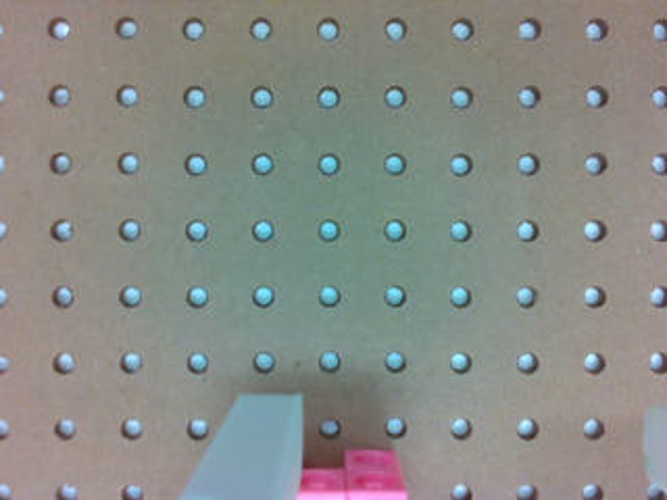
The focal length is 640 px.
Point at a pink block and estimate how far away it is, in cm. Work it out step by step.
Location: (374, 476)
Edges: (347, 475), (401, 475)
Apparent size = 401 - 347 = 54 px
Actual size ≈ 1.9 cm
Distance = focal length * actual size / apparent size = 640 * 1.9 / 54 = 22.5 cm
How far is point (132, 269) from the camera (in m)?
0.244
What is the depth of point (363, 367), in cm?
24.5
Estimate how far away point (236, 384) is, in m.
0.245
